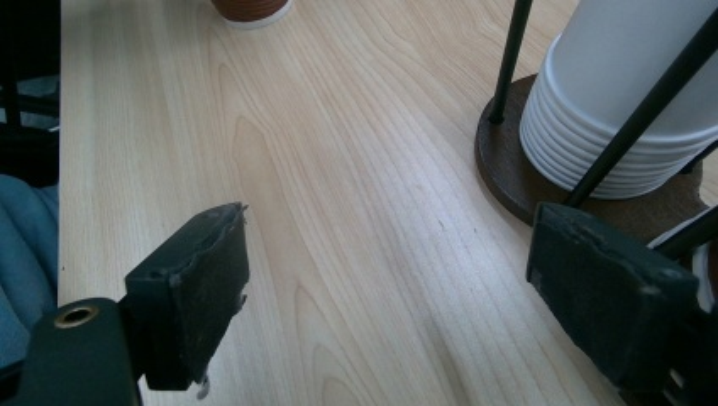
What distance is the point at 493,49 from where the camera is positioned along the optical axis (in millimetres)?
247

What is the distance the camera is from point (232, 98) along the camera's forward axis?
0.838ft

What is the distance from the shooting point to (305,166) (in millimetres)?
220

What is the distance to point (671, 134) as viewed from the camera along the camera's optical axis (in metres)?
0.133

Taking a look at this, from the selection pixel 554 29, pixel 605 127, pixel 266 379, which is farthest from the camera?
pixel 554 29

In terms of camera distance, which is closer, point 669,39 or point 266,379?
point 669,39

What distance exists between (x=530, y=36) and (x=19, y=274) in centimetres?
34.5

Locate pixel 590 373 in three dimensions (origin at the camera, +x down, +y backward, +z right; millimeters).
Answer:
(70, -152, 97)

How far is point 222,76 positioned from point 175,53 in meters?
0.056

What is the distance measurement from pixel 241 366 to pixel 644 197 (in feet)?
0.674

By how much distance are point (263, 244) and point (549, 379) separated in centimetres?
14.9

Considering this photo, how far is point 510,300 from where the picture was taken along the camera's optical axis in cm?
17.0

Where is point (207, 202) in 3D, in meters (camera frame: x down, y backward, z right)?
(-0.001, -0.218, -0.089)

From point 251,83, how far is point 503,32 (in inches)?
7.08

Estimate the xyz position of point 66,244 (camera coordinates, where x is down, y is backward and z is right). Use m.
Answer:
(0.024, -0.217, -0.173)

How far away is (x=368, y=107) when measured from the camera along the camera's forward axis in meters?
0.236

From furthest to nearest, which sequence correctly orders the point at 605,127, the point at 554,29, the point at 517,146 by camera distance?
the point at 554,29
the point at 517,146
the point at 605,127

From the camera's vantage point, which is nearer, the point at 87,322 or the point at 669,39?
the point at 87,322

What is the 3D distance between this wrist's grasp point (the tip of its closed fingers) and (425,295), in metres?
0.076

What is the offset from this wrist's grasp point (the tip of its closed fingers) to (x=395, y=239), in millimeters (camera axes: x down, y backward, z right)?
(10, -79, 11)

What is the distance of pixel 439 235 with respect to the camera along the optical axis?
0.620 feet

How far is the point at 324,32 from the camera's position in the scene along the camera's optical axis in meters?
0.277

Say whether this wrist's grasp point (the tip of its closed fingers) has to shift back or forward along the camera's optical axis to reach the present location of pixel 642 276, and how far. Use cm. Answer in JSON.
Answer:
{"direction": "back", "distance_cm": 5.0}

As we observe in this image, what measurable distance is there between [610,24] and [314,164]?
152 mm

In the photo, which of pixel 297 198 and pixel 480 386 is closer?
pixel 480 386

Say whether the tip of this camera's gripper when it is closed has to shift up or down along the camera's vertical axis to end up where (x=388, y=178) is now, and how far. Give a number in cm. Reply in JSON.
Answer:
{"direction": "up", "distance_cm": 2.3}

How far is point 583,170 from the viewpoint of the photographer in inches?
6.36
